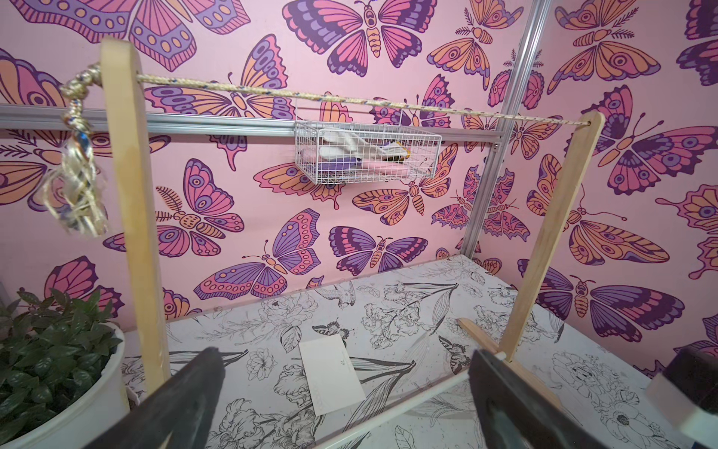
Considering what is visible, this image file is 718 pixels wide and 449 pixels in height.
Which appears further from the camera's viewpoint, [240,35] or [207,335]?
[207,335]

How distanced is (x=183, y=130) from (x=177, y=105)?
46 mm

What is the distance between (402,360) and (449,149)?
562 millimetres

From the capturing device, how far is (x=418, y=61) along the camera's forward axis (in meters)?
0.612

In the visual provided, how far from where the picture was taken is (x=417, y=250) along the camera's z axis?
860mm

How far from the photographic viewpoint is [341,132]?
0.485m

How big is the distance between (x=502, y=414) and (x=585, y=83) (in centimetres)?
84.3

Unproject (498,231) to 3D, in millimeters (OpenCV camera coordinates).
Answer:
(516, 35, 856)

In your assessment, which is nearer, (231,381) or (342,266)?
(231,381)

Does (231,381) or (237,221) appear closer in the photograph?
(231,381)

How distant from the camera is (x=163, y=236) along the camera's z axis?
50.5 centimetres

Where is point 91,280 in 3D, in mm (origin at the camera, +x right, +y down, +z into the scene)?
(-486, 107, 477)

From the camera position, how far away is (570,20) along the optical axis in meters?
0.629

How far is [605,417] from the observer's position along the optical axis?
1.499 ft

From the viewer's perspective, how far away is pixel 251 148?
20.47 inches

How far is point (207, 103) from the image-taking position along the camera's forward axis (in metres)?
0.460

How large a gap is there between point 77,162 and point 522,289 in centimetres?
59.8

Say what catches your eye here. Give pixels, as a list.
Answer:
- strings (350, 99)
